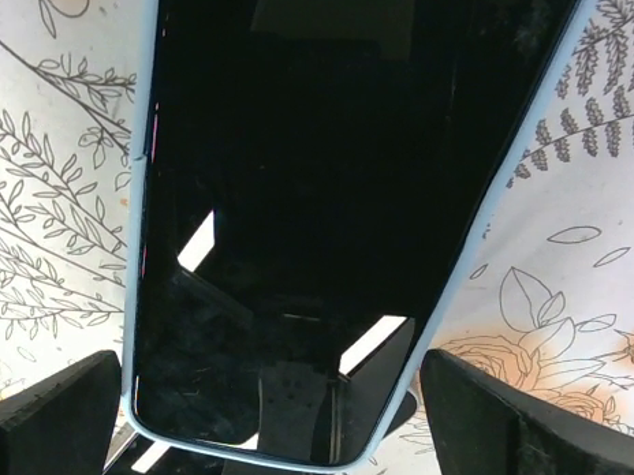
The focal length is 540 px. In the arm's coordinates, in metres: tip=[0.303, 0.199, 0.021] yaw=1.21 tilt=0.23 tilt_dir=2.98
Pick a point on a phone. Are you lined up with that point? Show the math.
Phone: pixel (342, 112)
Where the gripper would land: (266, 366)
Gap right in the picture ~ 0.017 m
Gap up in the picture ~ 0.069 m
Picture right, in the arm's axes = (cos(yaw), sin(yaw)) = (cos(1.21), sin(1.21)) = (0.353, 0.936)
Picture up, in the arm's axes = (-sin(yaw), cos(yaw)) = (-0.936, 0.353)
Move = gap right * picture right + gap up * picture up = 0.017 * (0.353, 0.936) + 0.069 * (-0.936, 0.353) = (-0.059, 0.040) m
Goal = tip + move = (0.303, 0.199) + (-0.059, 0.040) = (0.244, 0.239) m
Distance to move = sqrt((-0.059)**2 + 0.040**2) = 0.071 m
Lined up (within 0.02 m)? 0.071 >= 0.02, so no
